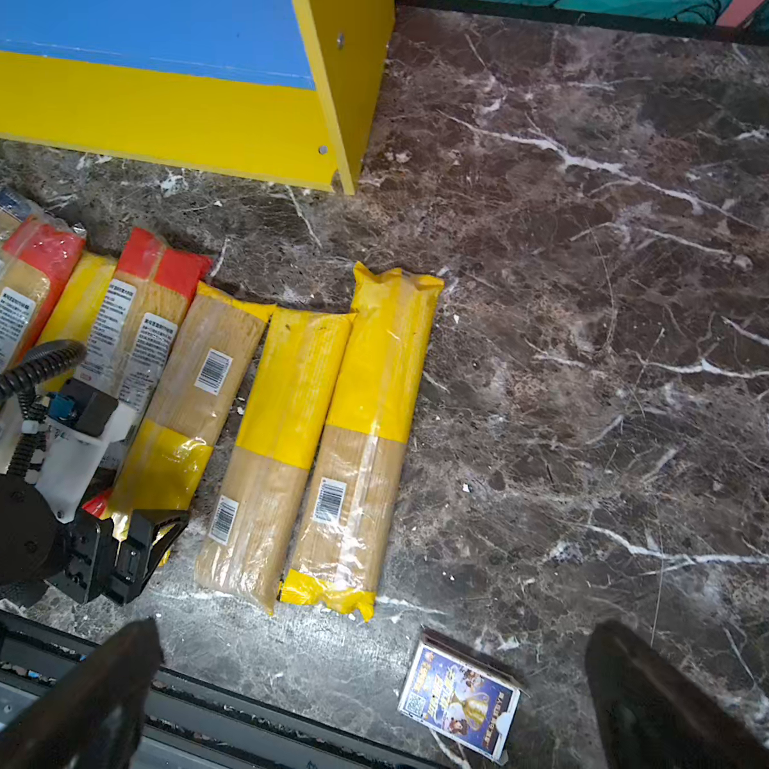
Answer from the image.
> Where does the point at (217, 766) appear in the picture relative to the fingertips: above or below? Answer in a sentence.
The point at (217, 766) appears below the fingertips in the picture.
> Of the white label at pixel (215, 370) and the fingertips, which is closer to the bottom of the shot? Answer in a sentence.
The fingertips are nearer the bottom of the shot than the white label at pixel (215, 370).
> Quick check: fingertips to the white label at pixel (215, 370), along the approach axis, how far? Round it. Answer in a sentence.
Counting only the direction the gripper points, the white label at pixel (215, 370) is ahead of the jaw tips by 13 inches.
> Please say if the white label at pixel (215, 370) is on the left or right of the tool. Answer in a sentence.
Measured against the claw, the white label at pixel (215, 370) lies left.
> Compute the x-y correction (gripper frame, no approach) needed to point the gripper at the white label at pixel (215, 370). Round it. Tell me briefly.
You'd move 6 inches left and 3 inches down.
